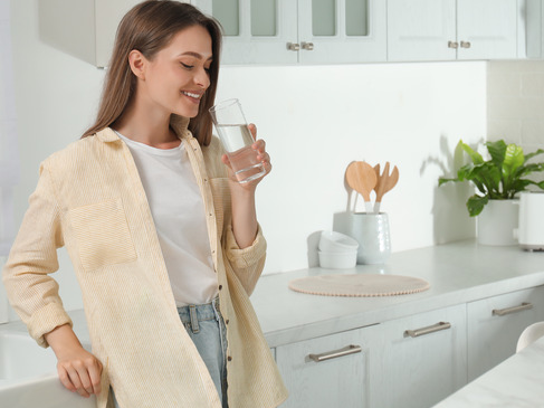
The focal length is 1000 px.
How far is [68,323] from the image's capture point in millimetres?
1748

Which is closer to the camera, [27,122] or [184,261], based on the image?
[184,261]

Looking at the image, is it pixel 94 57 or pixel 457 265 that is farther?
pixel 457 265

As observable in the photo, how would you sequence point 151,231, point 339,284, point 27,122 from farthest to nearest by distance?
point 339,284 → point 27,122 → point 151,231

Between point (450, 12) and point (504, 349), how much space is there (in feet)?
3.60

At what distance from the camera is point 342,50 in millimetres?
2888

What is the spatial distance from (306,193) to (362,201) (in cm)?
30

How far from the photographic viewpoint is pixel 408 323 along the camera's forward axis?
275cm

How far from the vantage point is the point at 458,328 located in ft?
9.61

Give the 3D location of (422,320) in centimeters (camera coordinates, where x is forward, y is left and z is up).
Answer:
(279, -42, -32)

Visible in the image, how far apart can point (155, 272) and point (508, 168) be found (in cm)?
243

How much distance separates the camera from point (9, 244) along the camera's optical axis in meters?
2.38

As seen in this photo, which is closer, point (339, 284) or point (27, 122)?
point (27, 122)

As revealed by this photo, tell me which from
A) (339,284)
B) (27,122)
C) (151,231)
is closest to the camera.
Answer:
(151,231)

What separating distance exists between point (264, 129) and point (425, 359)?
0.88m

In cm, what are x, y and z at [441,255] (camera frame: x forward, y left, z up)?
(360, -61, -18)

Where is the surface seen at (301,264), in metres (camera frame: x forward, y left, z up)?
(3.34, -0.10, -0.20)

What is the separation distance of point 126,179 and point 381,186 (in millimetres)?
1855

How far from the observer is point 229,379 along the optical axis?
174 centimetres

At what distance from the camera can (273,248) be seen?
3.25 m

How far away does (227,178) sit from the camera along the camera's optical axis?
72.3 inches

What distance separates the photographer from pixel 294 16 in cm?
273

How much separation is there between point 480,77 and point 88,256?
8.76 ft
